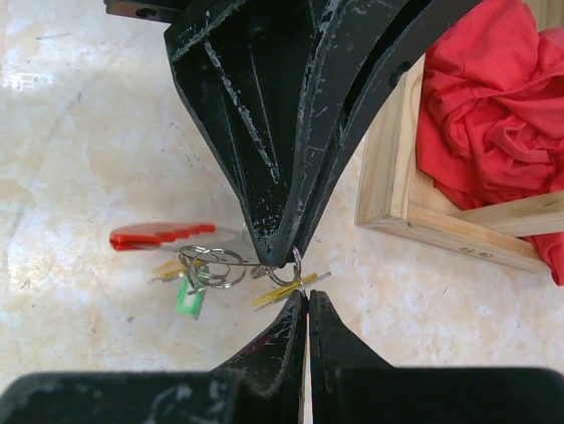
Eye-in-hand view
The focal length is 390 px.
Operator: Which way to the red cloth @ (516, 113) from the tool tip, left or right? Answer in a sentence.
Robot: From the hand's current position, the red cloth @ (516, 113) is to the right.
Operator: What is the depth value of the red cloth @ (516, 113)? Answer in a sentence.
Robot: The estimated depth of the red cloth @ (516, 113) from the camera is 33.3 centimetres.
